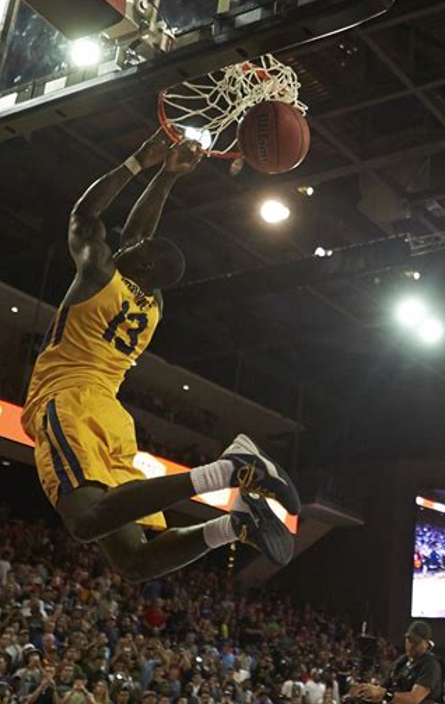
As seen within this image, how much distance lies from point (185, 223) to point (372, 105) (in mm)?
4166

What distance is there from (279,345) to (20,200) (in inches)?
256

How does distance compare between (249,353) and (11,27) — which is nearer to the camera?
(11,27)

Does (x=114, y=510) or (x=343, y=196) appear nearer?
(x=114, y=510)

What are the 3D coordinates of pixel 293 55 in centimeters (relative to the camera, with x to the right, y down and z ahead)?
(78, -326, 1168)

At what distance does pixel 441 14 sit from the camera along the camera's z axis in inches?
441

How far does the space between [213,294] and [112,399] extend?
11.9 meters

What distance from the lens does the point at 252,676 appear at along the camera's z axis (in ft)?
60.4

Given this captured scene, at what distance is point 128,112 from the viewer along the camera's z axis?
1297 centimetres

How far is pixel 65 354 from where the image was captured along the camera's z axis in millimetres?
4914

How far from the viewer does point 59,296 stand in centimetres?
1943

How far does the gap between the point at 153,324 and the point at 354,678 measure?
1579cm

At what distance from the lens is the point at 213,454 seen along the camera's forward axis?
2477 centimetres

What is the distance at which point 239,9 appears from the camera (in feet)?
14.9

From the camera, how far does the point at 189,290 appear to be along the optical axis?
55.9ft

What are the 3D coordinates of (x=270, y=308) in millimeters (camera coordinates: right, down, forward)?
(908, -816, 20066)

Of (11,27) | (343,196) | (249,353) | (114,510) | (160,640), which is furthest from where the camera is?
(249,353)

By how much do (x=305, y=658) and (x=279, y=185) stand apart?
10.5 meters

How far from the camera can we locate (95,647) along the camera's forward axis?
531 inches

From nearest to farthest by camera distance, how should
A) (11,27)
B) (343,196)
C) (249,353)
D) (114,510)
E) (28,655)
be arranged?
(114,510)
(11,27)
(28,655)
(343,196)
(249,353)

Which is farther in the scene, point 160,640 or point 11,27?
point 160,640

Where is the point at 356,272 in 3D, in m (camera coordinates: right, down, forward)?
(1.85, -1.10, 14.70)

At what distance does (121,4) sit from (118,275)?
1.22 m
